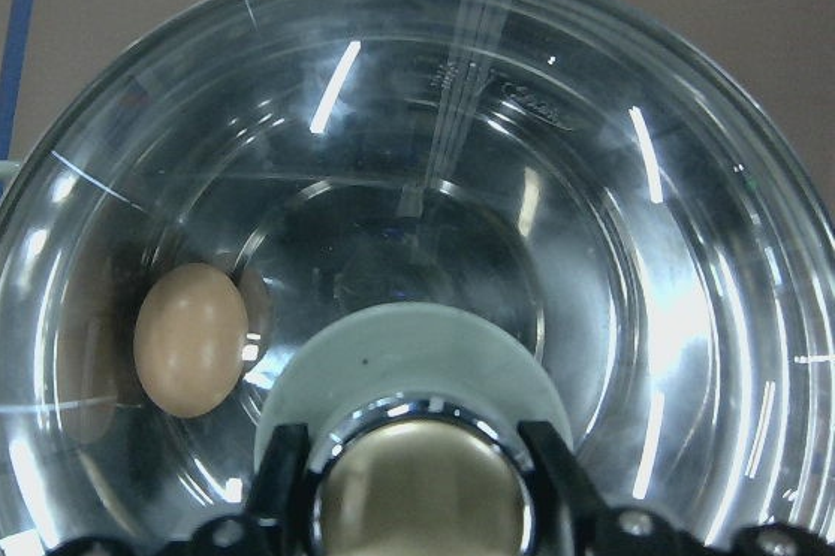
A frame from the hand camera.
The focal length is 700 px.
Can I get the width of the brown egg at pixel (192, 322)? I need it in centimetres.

3.9 cm

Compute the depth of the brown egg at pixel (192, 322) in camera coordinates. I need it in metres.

0.256 m

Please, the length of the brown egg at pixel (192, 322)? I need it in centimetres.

5.7 cm

